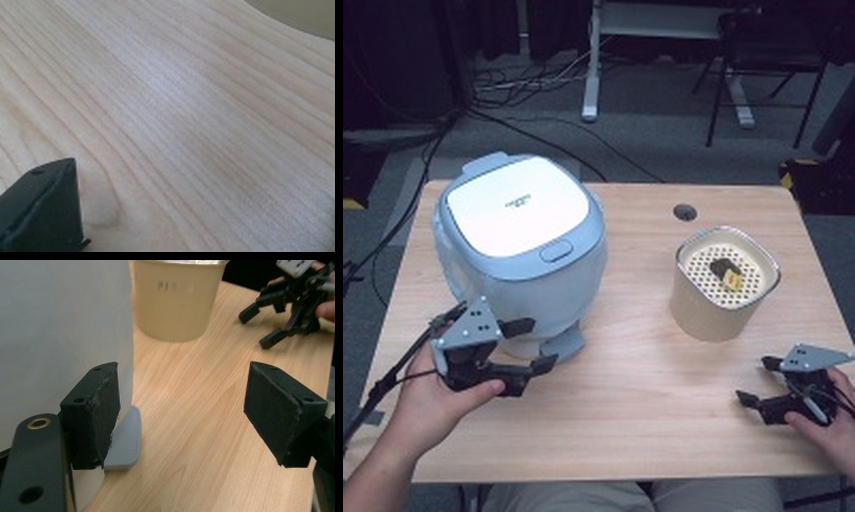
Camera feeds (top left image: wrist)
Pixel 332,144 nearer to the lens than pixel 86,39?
yes
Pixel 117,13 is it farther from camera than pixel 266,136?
yes
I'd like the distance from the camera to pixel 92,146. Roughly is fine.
5 inches
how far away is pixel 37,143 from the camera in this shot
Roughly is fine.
5 inches
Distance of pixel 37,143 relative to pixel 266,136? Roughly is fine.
3 inches
